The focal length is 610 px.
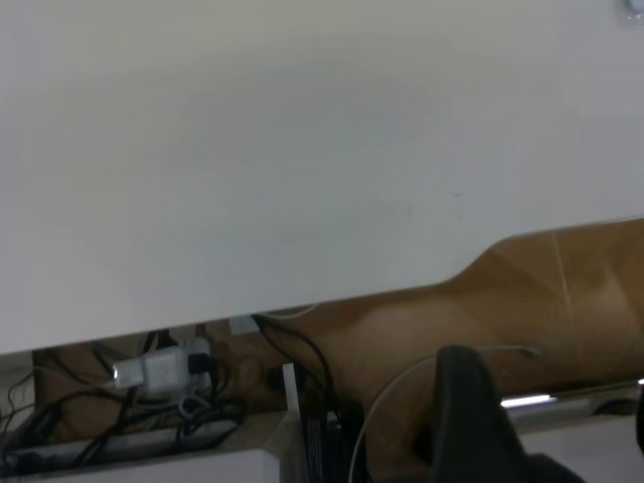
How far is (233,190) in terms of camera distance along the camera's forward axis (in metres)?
0.448

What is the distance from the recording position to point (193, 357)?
1.590m

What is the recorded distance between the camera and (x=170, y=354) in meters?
1.523

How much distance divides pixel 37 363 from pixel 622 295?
151.0 centimetres

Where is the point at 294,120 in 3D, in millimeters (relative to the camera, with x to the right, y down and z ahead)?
(-25, -95, 453)

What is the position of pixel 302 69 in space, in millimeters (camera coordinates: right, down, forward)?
(-20, -133, 458)

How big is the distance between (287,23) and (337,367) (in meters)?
1.266

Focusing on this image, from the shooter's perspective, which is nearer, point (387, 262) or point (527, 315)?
point (387, 262)

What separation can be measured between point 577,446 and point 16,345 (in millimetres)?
921

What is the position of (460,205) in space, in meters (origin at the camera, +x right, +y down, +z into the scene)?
(0.094, -0.031, 0.441)

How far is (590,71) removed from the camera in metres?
0.451

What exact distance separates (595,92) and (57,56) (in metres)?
0.395

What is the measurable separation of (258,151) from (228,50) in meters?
0.080

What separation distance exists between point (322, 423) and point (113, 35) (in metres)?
1.310

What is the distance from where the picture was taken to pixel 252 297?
436mm

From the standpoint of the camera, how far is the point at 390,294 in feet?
1.427

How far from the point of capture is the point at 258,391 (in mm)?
1624

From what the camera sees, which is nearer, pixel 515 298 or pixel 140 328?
pixel 140 328

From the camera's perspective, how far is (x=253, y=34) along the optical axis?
46.2 centimetres

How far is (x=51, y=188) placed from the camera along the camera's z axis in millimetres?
452

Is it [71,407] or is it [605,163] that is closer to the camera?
[605,163]
